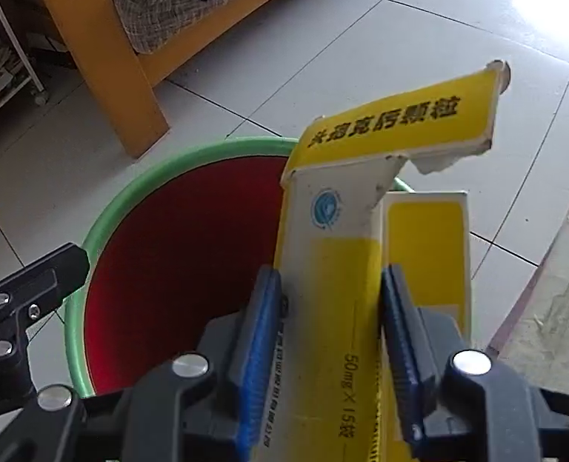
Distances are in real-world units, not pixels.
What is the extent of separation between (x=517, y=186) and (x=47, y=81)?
137.1cm

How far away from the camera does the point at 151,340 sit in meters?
0.347

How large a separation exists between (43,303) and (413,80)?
39.34 inches

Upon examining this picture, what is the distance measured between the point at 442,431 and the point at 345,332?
0.141 ft

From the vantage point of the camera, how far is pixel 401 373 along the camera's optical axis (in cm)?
8.2

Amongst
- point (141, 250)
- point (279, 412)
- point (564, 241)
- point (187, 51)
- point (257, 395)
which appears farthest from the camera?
point (187, 51)

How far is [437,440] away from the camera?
65 mm

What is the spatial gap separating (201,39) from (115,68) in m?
0.227

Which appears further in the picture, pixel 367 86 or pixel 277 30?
pixel 277 30

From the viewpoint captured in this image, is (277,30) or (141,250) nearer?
(141,250)

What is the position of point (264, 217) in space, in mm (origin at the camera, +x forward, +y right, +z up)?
(364, -16, 11)

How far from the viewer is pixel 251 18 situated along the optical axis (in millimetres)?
1240

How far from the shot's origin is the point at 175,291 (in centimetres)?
36.8

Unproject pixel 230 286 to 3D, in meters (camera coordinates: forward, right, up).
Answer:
(0.420, -0.050, -0.052)

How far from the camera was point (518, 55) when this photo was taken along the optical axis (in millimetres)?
977

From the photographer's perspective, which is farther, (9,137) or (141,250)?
(9,137)

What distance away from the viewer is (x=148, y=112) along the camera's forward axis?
96.4cm

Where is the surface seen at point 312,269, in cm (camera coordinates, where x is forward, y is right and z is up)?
(11.8, 0.7, -1.0)

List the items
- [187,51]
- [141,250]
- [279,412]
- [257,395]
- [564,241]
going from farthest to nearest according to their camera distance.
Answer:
1. [187,51]
2. [141,250]
3. [564,241]
4. [279,412]
5. [257,395]

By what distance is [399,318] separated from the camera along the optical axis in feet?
0.309

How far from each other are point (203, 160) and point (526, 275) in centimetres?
61.9

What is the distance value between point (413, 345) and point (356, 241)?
34mm

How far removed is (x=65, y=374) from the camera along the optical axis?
0.756m
